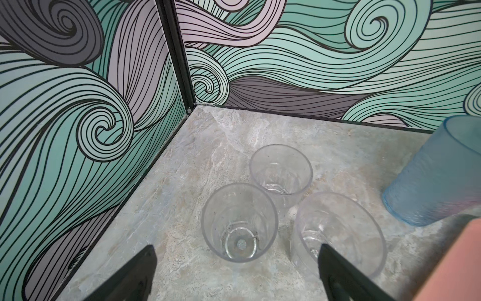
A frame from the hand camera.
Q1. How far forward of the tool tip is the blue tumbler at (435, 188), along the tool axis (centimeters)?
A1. 10.7

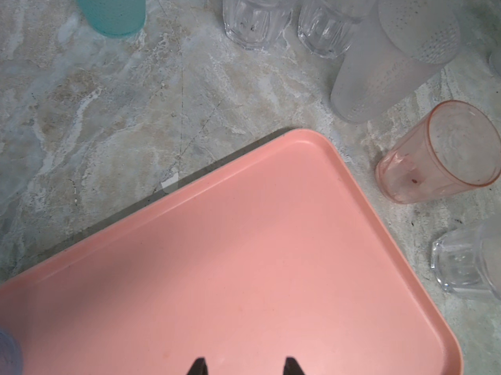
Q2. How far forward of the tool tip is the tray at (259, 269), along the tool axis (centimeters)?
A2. 13.1

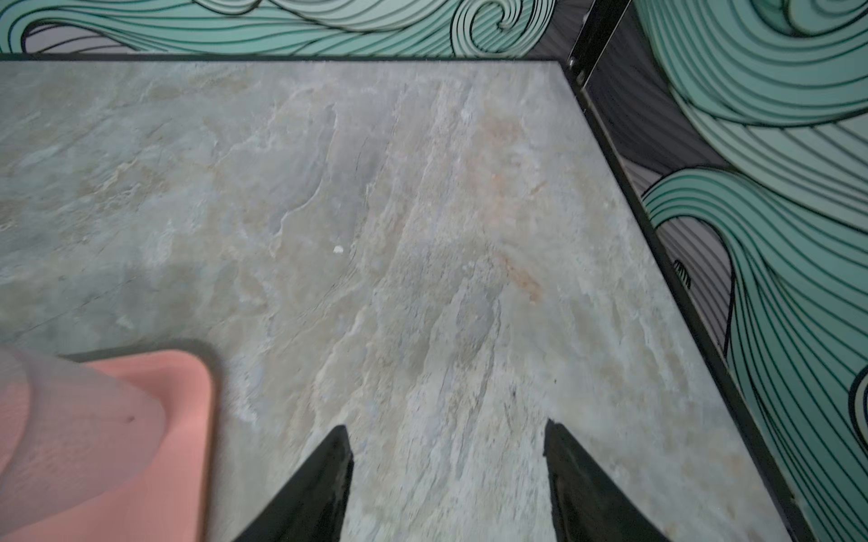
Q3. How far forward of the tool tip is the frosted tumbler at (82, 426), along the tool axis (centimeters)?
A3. 3.7

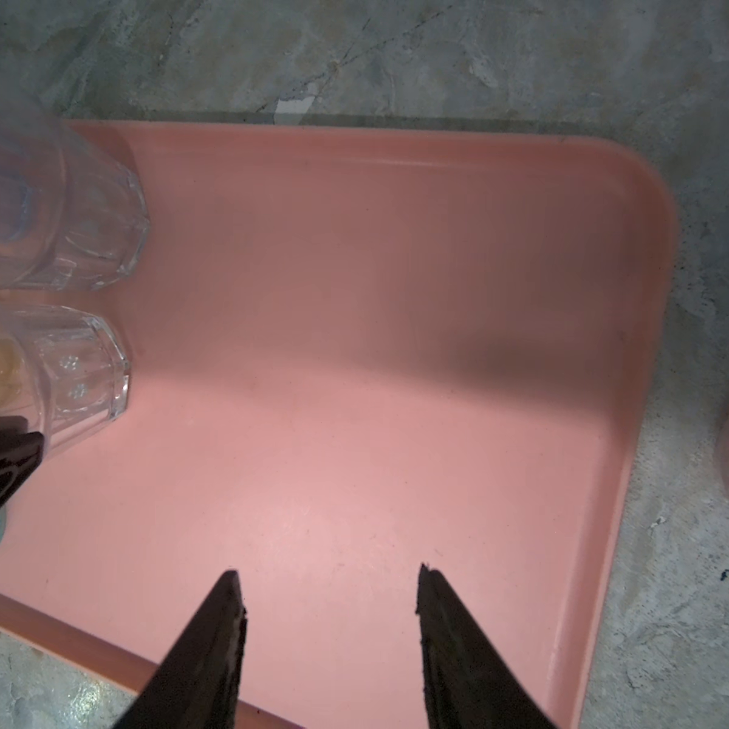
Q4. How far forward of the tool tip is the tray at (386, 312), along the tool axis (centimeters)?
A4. 11.1

